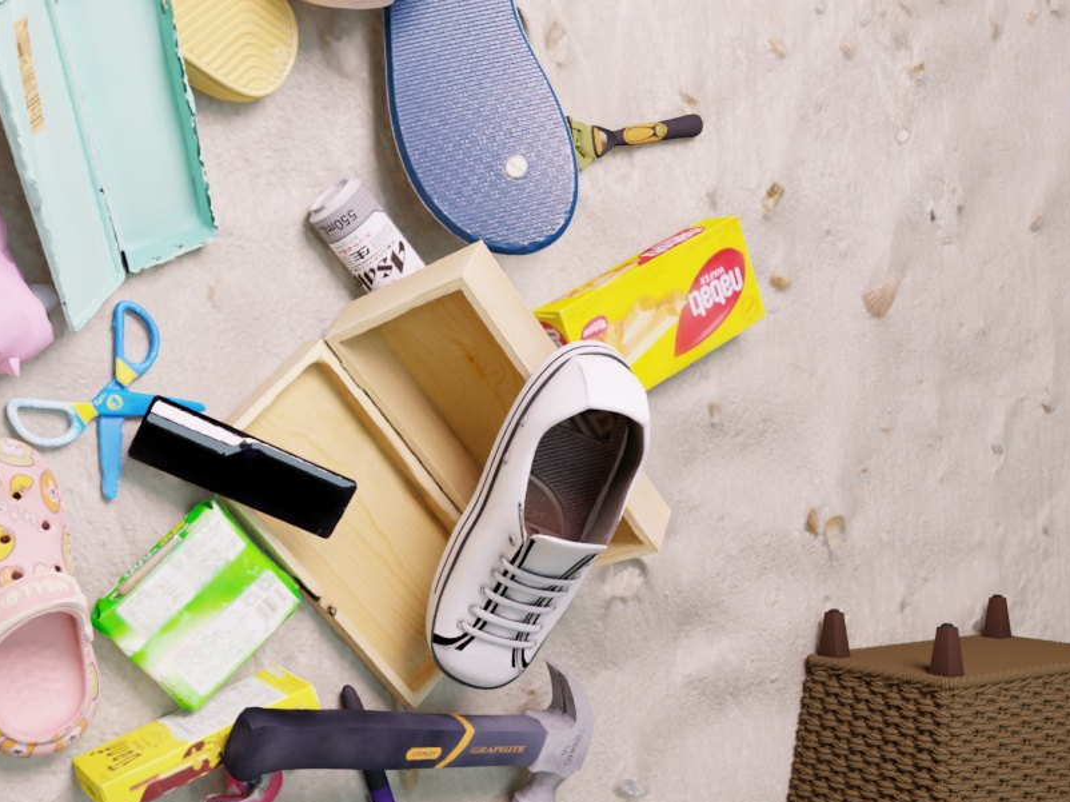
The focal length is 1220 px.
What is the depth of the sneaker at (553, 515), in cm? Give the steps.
Edge pixels: (616, 350), (465, 684)
True span parallel to the image plane ≈ 23.2 cm
Span in the image = √((616 − 465)² + (684 − 350)²) = 367 px
Depth = focal length × true span / span in the image = 1220 × 23.2 / 367 = 77.1 cm
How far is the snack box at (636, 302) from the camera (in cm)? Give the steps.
Edge pixels: (546, 332), (740, 226)
True span parallel to the image plane ≈ 17.6 cm
Span in the image = √((740 − 546)² + (332 − 226)²) = 221 px
Depth = focal length × true span / span in the image = 1220 × 17.6 / 221 = 97.2 cm
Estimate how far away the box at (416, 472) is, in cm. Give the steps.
Edge pixels: (433, 263), (639, 558)
True span parallel to the image plane ≈ 25.0 cm
Span in the image = √((639 − 433)² + (558 − 263)²) = 360 px
Depth = focal length × true span / span in the image = 1220 × 25.0 / 360 = 84.7 cm
